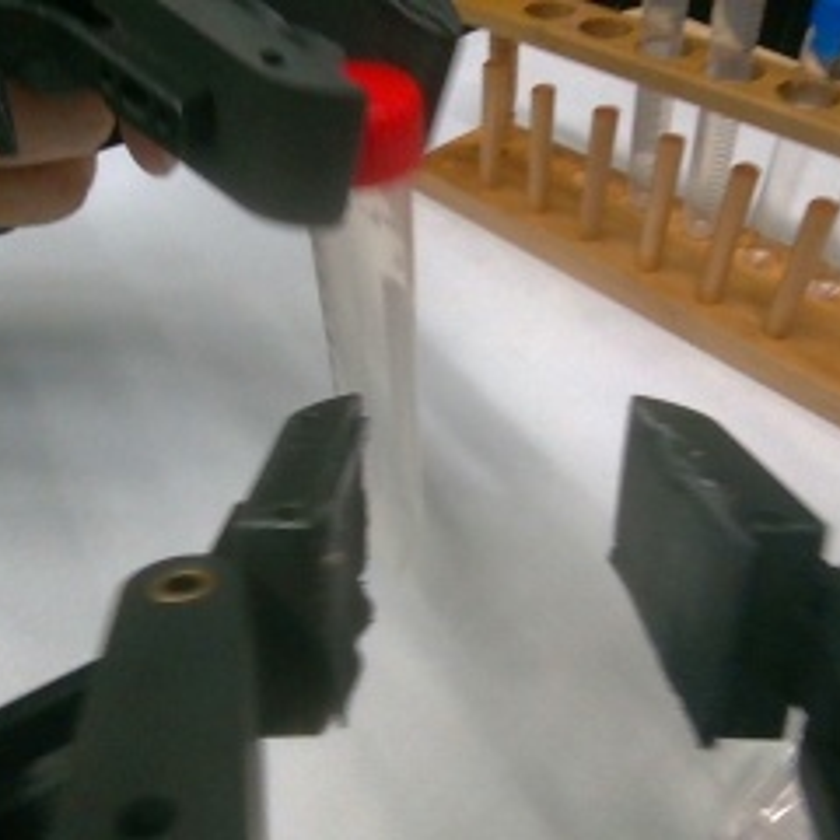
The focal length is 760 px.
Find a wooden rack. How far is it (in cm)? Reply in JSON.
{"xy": [838, 348], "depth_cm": 28.3}
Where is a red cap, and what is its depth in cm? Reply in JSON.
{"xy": [390, 152], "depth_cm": 10.7}
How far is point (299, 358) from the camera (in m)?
0.313
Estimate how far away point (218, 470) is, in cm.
27.5
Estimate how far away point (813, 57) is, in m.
0.256
